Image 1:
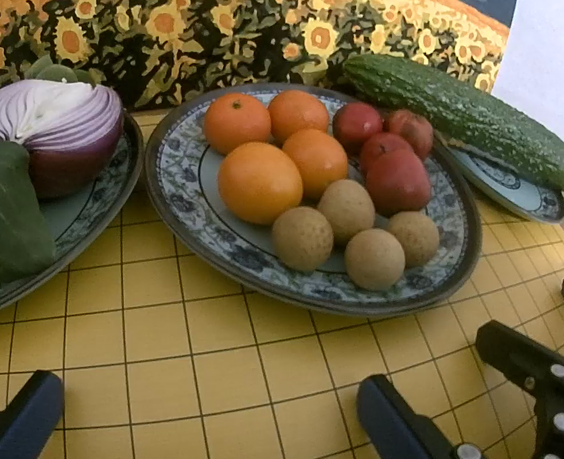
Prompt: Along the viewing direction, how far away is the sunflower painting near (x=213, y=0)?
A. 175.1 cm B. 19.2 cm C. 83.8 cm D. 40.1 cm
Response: B

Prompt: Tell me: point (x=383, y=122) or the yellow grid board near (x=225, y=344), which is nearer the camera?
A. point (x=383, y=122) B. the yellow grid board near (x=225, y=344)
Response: B

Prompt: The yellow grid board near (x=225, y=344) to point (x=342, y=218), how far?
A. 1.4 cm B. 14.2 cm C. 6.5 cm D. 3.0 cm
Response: C

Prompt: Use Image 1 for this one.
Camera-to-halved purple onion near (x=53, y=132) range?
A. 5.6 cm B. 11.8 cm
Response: B

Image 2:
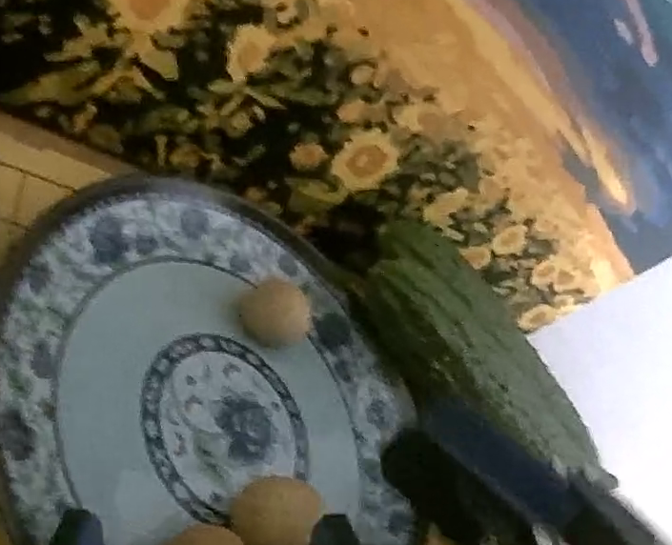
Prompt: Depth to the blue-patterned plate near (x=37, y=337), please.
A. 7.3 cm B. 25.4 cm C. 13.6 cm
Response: C

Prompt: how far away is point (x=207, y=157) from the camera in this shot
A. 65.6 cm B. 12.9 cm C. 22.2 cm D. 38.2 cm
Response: C

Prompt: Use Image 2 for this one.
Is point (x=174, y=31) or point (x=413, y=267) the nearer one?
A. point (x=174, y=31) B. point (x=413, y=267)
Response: A

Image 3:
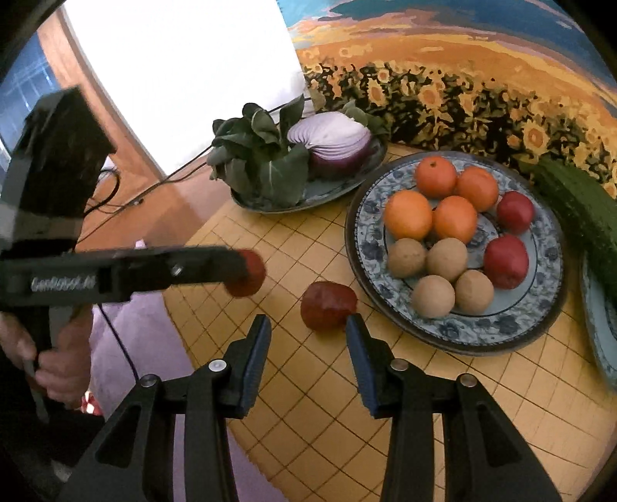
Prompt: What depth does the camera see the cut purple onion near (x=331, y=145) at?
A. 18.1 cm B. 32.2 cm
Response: A

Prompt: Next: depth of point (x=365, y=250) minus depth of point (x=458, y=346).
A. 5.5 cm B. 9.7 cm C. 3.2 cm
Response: A

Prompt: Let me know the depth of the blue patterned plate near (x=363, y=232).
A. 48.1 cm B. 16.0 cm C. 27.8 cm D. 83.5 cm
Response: B

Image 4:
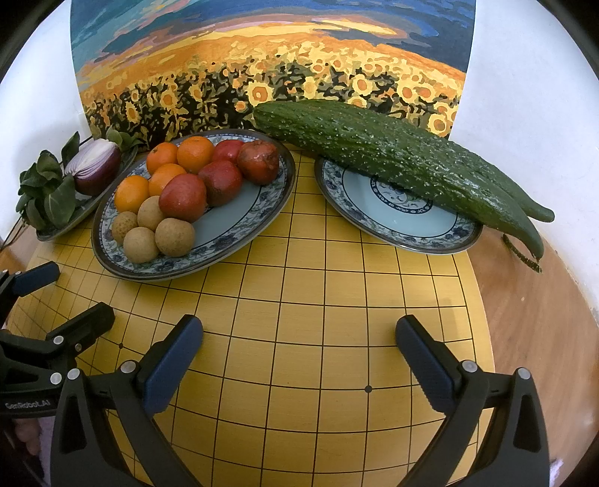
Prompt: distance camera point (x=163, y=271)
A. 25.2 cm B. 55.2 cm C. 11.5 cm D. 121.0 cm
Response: C

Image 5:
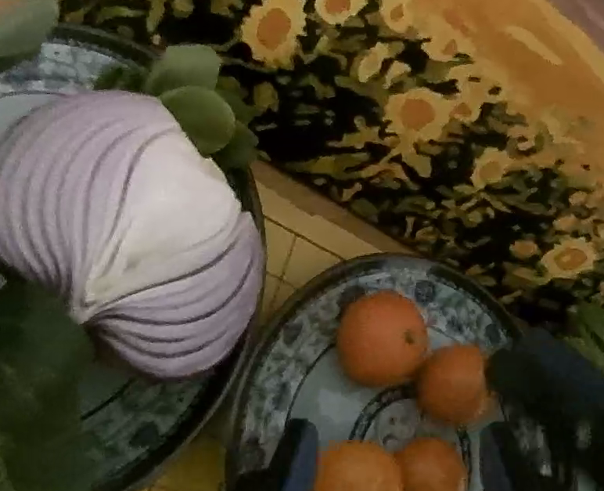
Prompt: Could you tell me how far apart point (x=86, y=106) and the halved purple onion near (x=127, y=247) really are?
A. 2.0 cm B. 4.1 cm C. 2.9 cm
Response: B

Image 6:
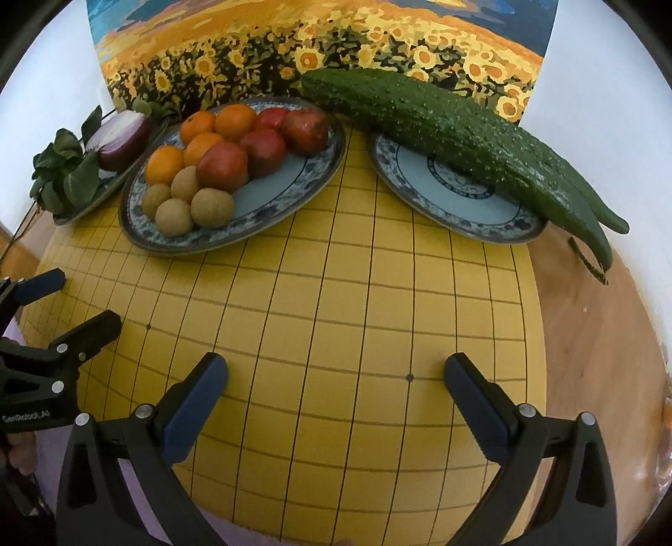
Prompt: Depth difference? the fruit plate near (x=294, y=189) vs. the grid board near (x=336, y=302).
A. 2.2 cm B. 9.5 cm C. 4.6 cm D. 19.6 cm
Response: A

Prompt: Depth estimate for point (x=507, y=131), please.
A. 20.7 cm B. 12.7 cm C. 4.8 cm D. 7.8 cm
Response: B

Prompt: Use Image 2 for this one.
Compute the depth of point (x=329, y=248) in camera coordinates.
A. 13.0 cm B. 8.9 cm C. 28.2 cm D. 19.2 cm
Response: C

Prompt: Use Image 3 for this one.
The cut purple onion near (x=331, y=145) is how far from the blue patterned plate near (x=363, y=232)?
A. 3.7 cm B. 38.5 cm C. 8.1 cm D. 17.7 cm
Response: C

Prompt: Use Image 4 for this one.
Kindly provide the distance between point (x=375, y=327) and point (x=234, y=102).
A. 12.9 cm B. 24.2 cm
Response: B

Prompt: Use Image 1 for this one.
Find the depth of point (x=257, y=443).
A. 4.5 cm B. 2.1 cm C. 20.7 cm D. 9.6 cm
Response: D

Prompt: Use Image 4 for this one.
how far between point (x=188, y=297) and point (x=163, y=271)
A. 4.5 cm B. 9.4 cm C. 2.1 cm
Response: C

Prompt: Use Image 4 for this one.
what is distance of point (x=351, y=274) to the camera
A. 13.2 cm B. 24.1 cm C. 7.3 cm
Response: A

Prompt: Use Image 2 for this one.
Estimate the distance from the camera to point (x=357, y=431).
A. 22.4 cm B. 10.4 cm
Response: A

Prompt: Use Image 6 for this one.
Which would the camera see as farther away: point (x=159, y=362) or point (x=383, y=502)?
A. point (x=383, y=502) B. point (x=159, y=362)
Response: B

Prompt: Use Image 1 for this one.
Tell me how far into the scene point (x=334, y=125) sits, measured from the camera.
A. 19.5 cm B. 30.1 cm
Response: A

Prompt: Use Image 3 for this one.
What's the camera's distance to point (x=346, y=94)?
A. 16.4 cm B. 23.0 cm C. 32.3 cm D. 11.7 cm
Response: B

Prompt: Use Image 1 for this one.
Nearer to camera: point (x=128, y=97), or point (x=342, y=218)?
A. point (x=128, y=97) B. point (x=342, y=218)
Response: B

